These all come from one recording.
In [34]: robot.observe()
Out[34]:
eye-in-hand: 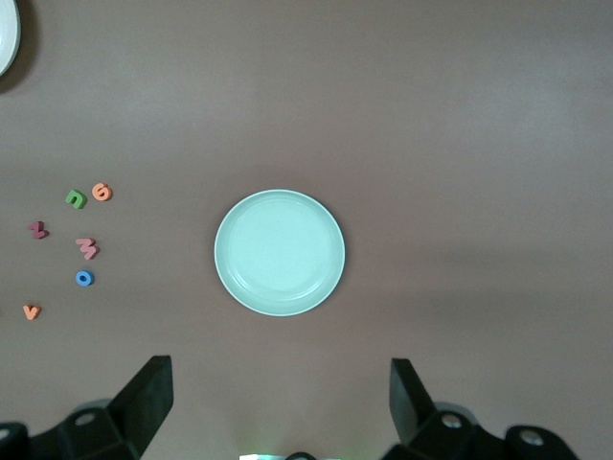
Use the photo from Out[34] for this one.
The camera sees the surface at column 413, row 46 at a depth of 526 mm.
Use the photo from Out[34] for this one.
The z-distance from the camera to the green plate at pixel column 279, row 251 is 582 mm.
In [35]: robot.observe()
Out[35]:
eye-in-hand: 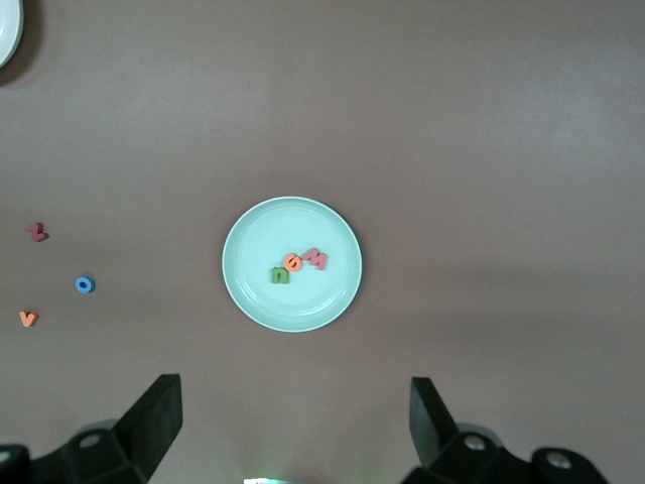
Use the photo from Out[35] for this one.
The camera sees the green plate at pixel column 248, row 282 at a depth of 579 mm.
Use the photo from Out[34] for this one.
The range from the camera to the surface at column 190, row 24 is 527 mm.
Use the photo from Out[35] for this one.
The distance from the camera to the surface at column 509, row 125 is 528 mm.
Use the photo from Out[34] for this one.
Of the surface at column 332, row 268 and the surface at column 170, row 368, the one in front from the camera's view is the surface at column 170, row 368.
